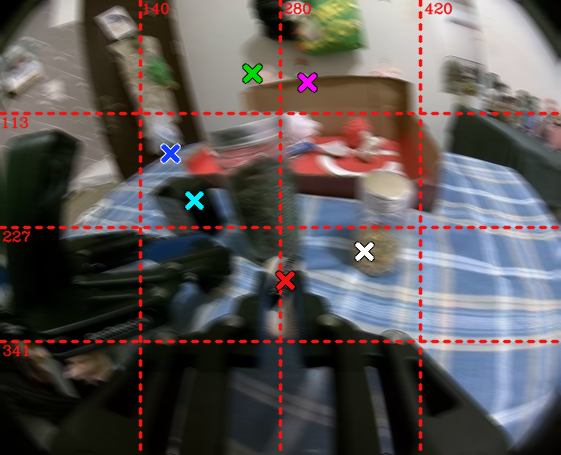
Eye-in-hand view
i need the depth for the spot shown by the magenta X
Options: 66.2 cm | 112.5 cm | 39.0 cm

39.0 cm

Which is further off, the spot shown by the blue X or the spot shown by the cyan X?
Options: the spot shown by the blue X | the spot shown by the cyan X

the spot shown by the blue X

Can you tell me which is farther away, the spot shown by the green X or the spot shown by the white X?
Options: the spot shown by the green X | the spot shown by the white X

the spot shown by the green X

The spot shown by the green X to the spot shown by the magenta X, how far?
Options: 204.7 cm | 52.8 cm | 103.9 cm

103.9 cm

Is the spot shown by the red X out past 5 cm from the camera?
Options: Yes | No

Yes

